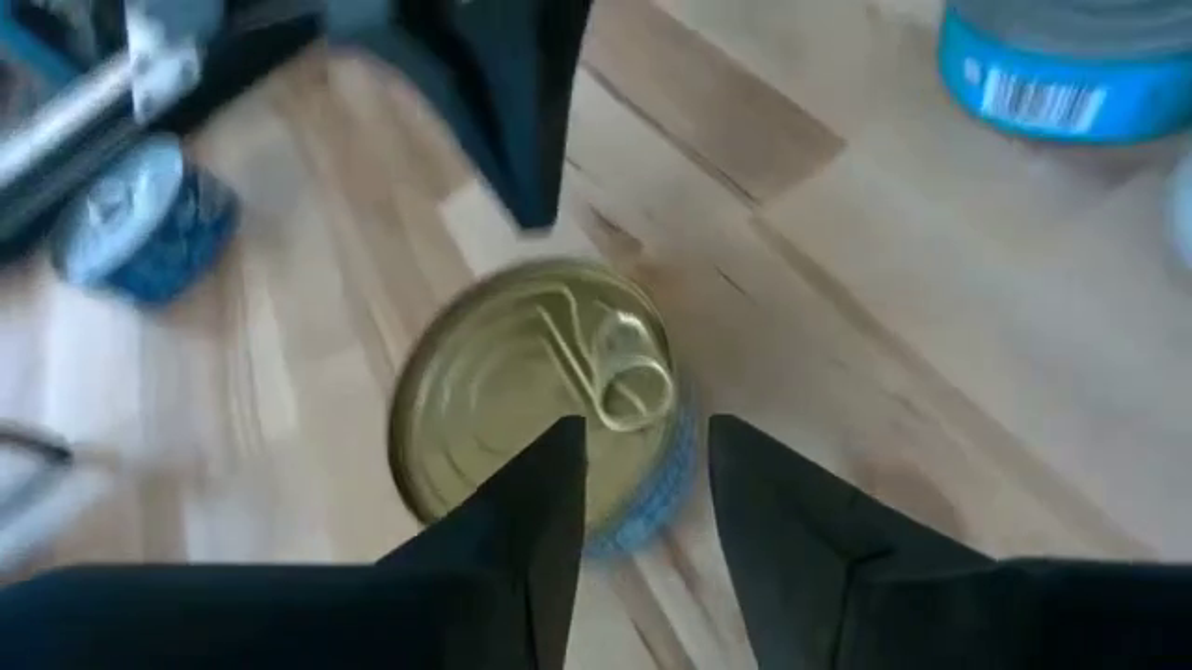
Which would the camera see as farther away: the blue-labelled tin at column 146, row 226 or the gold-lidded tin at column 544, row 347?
The blue-labelled tin is deeper.
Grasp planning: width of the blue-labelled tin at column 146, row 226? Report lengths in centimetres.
That'd be about 7.4 cm.
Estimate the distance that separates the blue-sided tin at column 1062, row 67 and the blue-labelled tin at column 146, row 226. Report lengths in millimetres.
The distance is about 354 mm.
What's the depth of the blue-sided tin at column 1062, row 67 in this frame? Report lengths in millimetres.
It's about 153 mm away.
